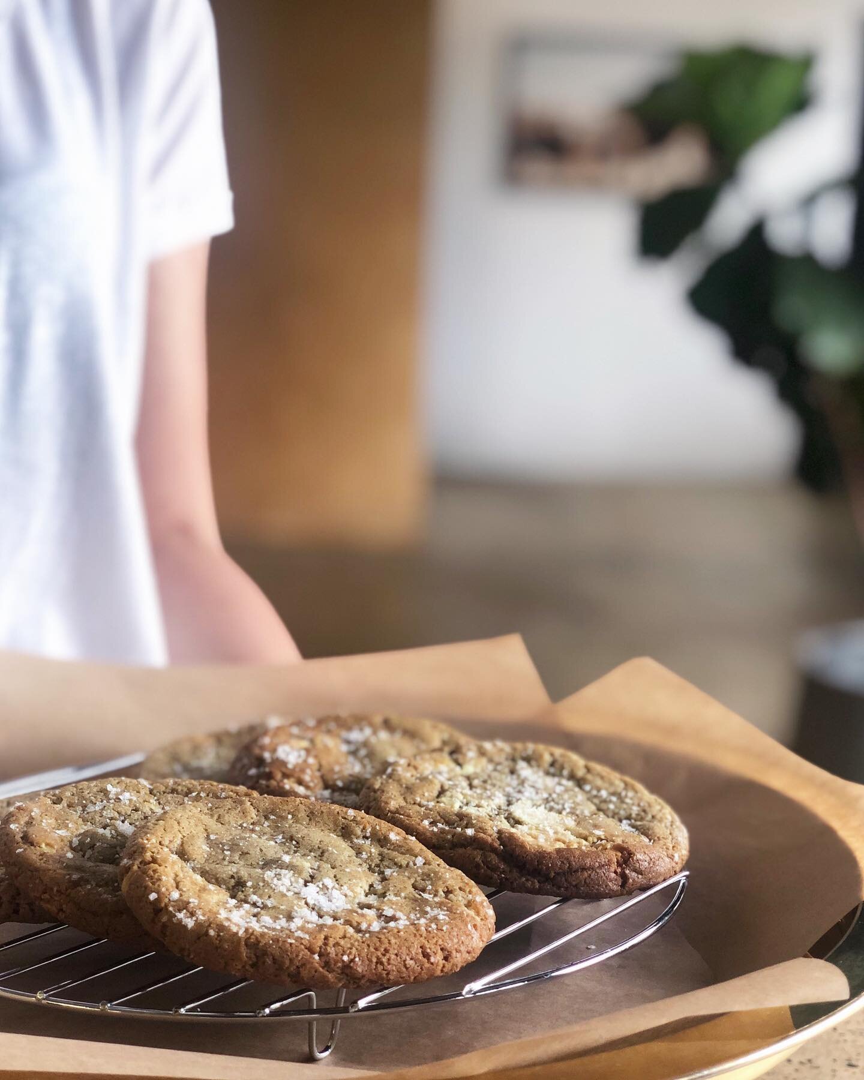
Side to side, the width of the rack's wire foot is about 9 millimeters.
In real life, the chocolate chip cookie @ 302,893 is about 101 millimeters long.
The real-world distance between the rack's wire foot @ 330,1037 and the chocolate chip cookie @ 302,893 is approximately 38 millimeters.
